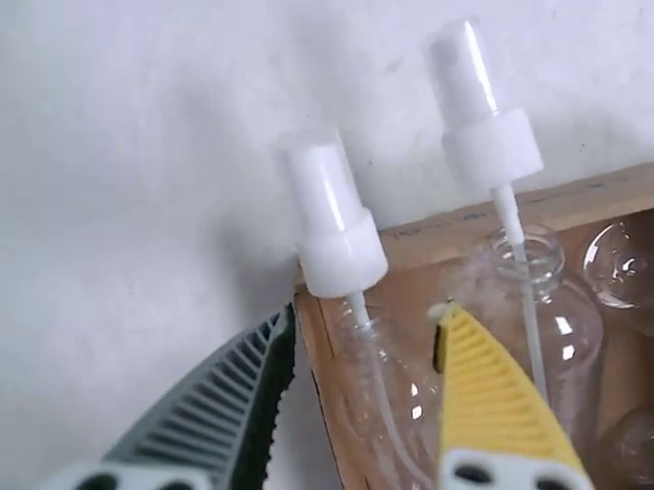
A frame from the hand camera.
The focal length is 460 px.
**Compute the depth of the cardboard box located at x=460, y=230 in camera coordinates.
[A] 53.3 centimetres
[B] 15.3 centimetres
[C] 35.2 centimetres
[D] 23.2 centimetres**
[B]

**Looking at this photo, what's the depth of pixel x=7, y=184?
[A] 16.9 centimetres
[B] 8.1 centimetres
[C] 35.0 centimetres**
[A]

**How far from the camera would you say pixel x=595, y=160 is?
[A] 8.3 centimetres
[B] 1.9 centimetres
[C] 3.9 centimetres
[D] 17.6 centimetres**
[D]

